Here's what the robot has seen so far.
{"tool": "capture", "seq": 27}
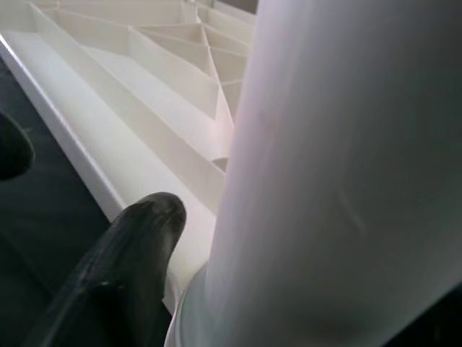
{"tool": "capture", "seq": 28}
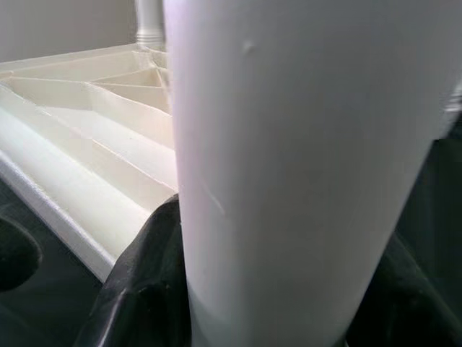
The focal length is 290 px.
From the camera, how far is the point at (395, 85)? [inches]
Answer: ~1.8 inches.
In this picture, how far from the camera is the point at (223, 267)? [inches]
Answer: ~2.1 inches.
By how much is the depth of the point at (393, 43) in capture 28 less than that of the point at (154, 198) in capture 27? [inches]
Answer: 1.8 inches.
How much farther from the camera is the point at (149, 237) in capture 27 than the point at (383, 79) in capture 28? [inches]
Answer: 1.0 inches.
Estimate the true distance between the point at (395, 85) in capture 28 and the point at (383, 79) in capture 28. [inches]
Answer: ~0.1 inches.
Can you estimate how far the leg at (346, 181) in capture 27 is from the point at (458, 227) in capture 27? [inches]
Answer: ~0.9 inches.
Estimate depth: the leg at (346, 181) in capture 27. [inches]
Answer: ~2.0 inches.
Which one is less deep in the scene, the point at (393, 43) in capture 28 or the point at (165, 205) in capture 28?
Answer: The point at (393, 43) in capture 28.
